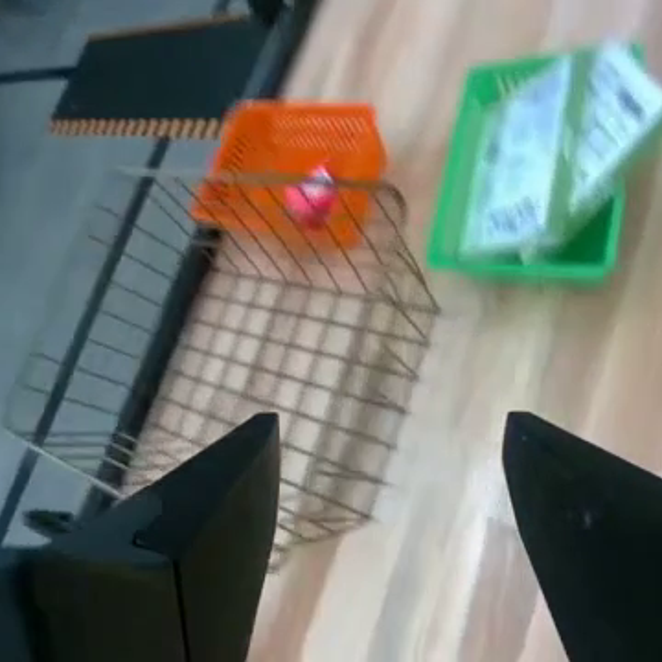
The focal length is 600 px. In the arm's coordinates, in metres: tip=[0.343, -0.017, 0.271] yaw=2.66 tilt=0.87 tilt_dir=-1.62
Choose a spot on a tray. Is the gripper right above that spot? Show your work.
Tray: pixel (587, 269)
Going straight down, the gripper lands at: (583, 548)
Gap right in the picture ≈ 0.031 m
Gap up in the picture ≈ 0.141 m
Picture right, in the arm's axes = (cos(yaw), sin(yaw)) = (cos(2.66), sin(2.66)) = (-0.886, 0.463)
Picture up, in the arm's axes = (-sin(yaw), cos(yaw)) = (-0.463, -0.886)
Move = gap right * picture right + gap up * picture up = 0.031 * (-0.886, 0.463) + 0.141 * (-0.463, -0.886) = (-0.093, -0.111) m
New position = tip + move = (0.343, -0.017) + (-0.093, -0.111) = (0.250, -0.128) m
Distance to move = sqrt((-0.093)^2 + (-0.111)^2) = 0.145 m
Lined up (within 0.02 m)? 0.145 >= 0.02, so no
